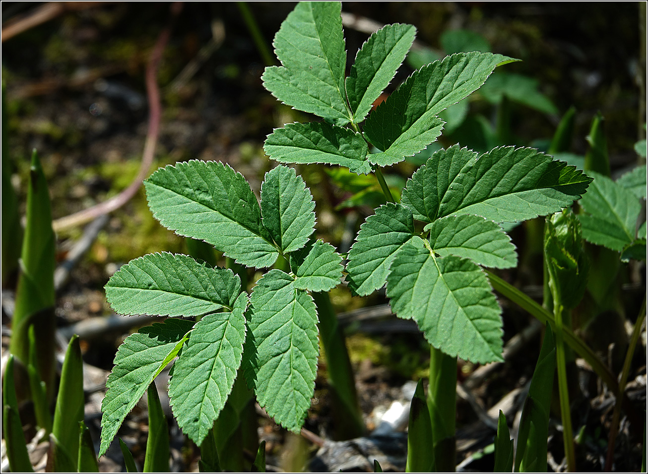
I'm trying to tell which is farther from the camera, the plant stem located at column 339, row 371 or the green leaflet located at column 491, row 184.
plant stem
How wide must the gripper open to fit around the plant stem located at column 339, row 371? Give it in centimetres.
0.8
How long is the green leaflet located at column 491, row 184 from one end to the other? Give it in centimetres.
4.8
